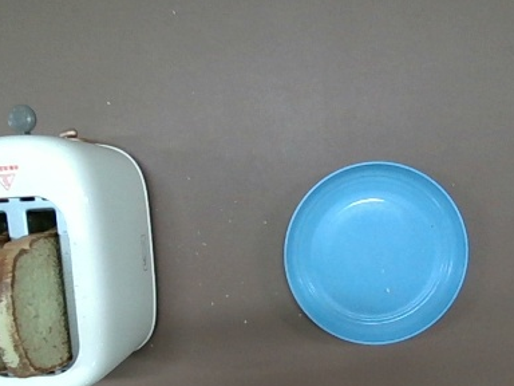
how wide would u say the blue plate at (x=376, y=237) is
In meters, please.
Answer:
0.198 m
